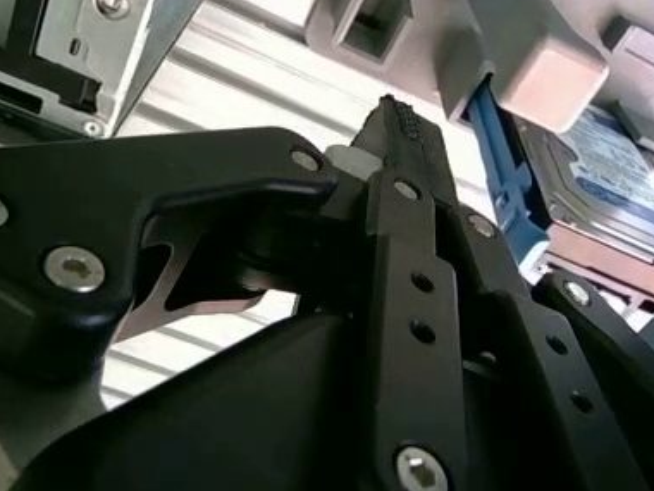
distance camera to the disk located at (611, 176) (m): 0.286
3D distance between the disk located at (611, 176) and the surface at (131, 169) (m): 0.244
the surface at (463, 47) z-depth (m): 0.341
